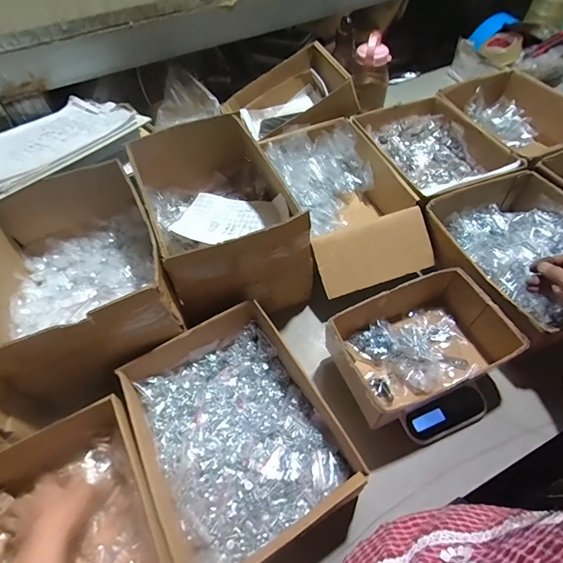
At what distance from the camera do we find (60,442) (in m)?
0.542

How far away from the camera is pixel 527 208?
779 millimetres

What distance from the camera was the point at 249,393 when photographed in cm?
61.2

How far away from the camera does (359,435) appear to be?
0.592 m

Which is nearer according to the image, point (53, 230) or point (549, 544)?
point (549, 544)

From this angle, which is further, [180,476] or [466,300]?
[466,300]

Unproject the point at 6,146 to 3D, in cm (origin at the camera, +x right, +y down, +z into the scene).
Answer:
(-53.6, -26.3, 71.0)

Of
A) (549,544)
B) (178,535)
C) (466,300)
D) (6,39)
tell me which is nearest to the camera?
(549,544)

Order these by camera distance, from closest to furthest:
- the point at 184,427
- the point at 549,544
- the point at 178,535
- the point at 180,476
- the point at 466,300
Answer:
1. the point at 549,544
2. the point at 178,535
3. the point at 180,476
4. the point at 184,427
5. the point at 466,300

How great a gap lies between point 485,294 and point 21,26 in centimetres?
96.8

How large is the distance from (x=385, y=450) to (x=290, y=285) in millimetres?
315

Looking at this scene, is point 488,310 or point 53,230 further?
point 53,230

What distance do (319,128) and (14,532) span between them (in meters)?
0.903

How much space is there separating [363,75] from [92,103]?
733 millimetres

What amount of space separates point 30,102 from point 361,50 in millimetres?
832

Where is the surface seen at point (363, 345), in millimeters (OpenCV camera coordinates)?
(141, 110, 628)

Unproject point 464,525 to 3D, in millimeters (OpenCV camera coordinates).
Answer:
(174, 233, 348)

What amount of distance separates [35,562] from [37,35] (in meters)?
0.869

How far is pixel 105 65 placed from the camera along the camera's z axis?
0.802 metres

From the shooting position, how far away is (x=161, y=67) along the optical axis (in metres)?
0.982

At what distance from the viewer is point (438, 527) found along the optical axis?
0.344 m

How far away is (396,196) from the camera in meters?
0.782

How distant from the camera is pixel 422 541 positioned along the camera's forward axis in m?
0.327
